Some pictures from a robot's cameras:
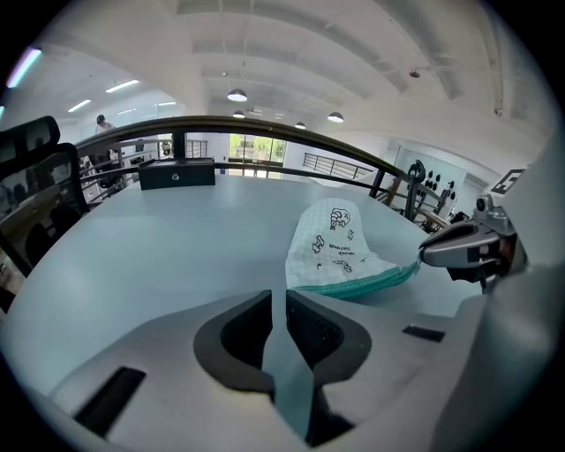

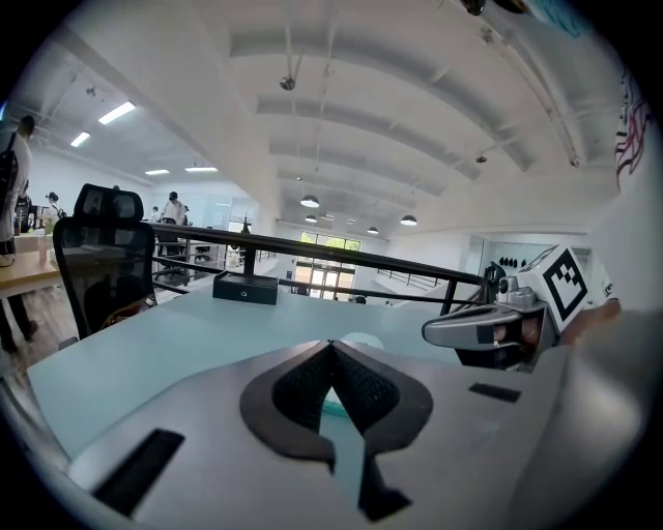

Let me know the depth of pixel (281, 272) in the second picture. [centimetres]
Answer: 685.3 centimeters
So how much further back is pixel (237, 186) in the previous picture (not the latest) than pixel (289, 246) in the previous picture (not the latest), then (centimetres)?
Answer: 20.7 centimeters
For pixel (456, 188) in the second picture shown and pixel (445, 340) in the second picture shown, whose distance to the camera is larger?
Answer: pixel (456, 188) in the second picture shown
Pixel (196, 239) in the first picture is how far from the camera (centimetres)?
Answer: 19.2 centimeters
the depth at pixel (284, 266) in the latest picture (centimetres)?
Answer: 690.0 centimeters
